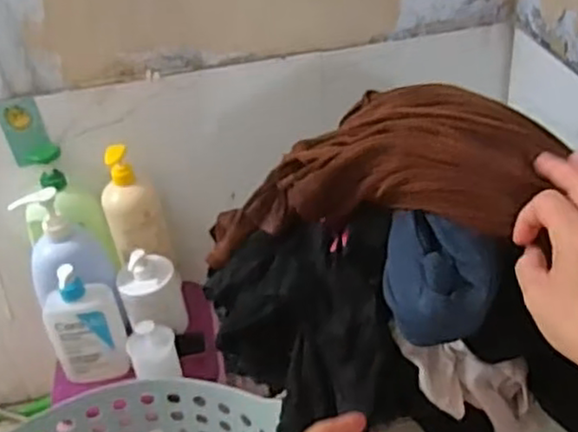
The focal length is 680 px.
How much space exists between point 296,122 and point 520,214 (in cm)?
59.7

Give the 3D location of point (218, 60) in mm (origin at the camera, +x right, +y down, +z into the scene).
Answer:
(-103, -230, 1002)

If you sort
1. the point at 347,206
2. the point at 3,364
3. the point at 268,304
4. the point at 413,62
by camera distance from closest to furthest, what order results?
the point at 347,206
the point at 268,304
the point at 413,62
the point at 3,364

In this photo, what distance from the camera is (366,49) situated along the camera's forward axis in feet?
3.33

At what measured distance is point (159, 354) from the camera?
95.3 cm

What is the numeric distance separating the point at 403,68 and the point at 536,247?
0.59 metres

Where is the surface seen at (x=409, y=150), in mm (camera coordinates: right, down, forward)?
(91, -50, 510)

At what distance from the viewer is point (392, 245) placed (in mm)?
526

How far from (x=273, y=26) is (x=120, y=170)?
0.31 metres

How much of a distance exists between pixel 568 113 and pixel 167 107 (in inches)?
22.60

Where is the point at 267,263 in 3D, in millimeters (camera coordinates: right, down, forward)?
(-19, 42, 610)

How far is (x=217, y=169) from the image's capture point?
103.0cm

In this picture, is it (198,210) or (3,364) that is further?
(3,364)

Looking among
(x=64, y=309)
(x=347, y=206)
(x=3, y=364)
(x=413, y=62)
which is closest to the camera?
(x=347, y=206)

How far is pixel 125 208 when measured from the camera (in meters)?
1.01

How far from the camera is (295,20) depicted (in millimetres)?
1001

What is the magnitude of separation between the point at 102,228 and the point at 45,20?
314 mm

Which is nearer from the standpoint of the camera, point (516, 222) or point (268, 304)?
point (516, 222)

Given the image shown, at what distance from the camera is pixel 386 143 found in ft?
1.69

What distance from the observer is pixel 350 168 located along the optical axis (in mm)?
523

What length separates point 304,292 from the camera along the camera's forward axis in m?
0.58

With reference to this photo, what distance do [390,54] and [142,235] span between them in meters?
0.46

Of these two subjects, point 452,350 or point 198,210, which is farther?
point 198,210
